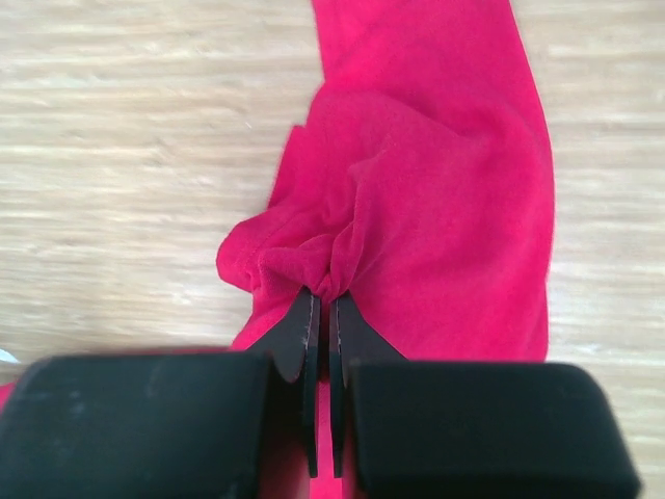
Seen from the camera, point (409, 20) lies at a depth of 21.0 centimetres.
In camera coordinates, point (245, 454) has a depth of 3.4 centimetres.
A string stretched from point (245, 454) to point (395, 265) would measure 15.7 centimetres.
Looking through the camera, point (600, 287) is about 22.0 centimetres away.
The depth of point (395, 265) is 18.7 centimetres.
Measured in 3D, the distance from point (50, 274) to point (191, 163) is 12.5 centimetres.
